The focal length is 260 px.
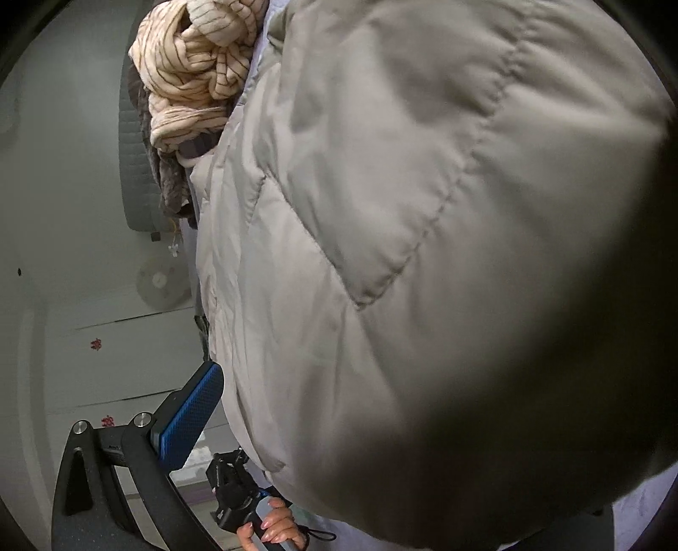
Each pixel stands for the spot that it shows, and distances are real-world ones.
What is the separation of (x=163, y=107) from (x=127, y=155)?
120.0 cm

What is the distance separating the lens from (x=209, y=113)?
32.7cm

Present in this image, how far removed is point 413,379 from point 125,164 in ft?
5.60

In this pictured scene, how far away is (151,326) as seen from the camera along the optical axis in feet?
5.83

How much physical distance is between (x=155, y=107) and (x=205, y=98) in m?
0.09

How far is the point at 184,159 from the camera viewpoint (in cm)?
37.6

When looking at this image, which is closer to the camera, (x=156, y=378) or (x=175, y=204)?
(x=175, y=204)

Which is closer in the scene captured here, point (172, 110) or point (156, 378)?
point (172, 110)

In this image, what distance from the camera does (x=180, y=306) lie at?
1983 millimetres

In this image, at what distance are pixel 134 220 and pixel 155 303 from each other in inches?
30.21

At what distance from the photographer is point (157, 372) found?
5.350 ft

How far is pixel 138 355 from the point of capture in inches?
63.43

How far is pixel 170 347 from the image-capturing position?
69.81 inches

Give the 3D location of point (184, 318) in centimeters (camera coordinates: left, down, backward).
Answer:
(124.5, 25.0, -193.5)

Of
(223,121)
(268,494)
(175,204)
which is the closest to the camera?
(268,494)

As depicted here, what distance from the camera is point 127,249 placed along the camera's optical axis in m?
1.49

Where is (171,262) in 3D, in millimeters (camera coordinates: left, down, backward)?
(1249, -199, -1747)

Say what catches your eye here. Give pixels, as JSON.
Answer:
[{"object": "cream striped garment", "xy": [195, 71]}]
